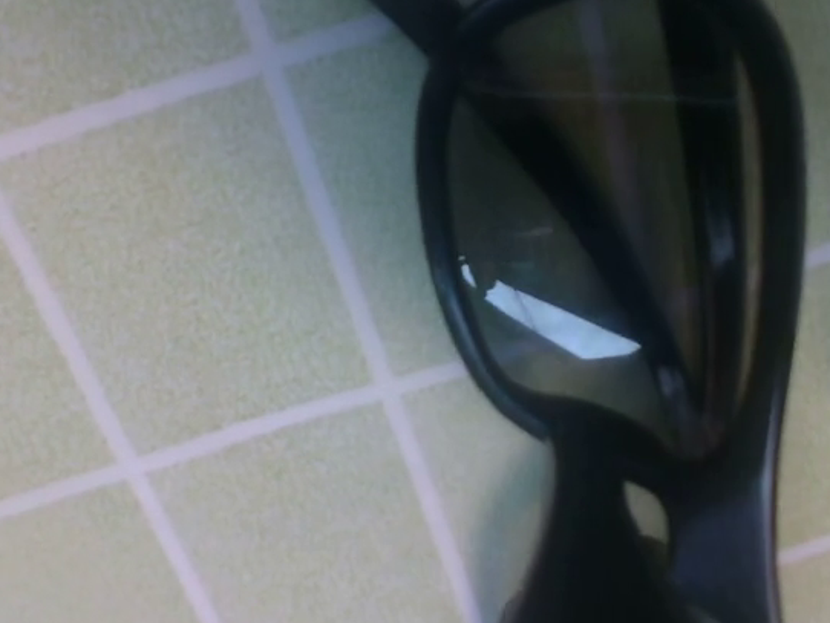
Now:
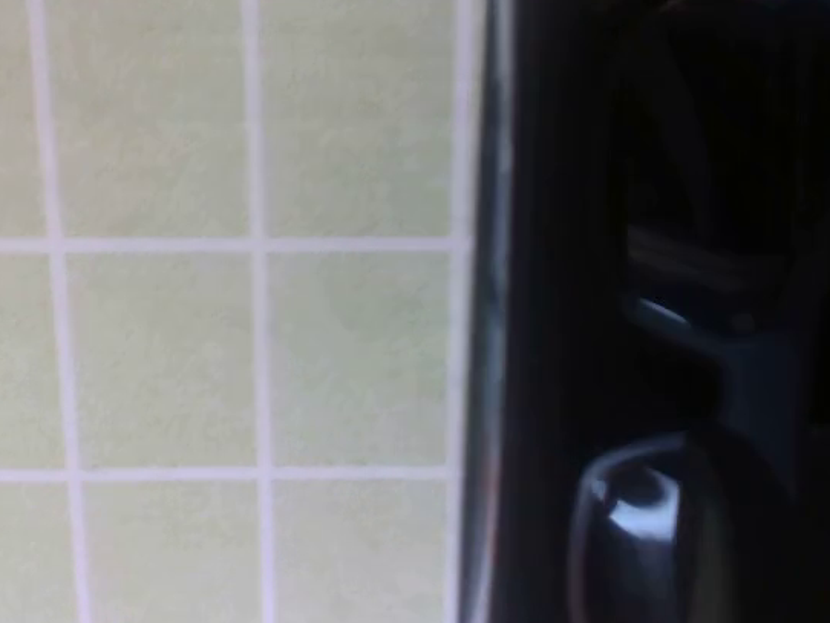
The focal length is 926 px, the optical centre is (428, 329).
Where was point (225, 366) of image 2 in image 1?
out of view
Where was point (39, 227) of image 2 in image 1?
out of view
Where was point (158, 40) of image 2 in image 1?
out of view
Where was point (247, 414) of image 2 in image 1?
out of view
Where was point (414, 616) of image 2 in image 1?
out of view
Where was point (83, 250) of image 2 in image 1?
out of view
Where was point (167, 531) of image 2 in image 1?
out of view
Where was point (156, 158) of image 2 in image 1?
out of view
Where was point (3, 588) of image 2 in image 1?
out of view
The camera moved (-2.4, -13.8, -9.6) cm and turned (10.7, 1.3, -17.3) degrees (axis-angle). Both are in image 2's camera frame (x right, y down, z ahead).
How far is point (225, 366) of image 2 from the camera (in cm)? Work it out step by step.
Match in image 1: out of view, so can't triangulate
Estimated depth ≈ 19.1 cm
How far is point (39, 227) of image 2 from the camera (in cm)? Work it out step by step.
Match in image 1: out of view, so can't triangulate
Estimated depth ≈ 18.4 cm
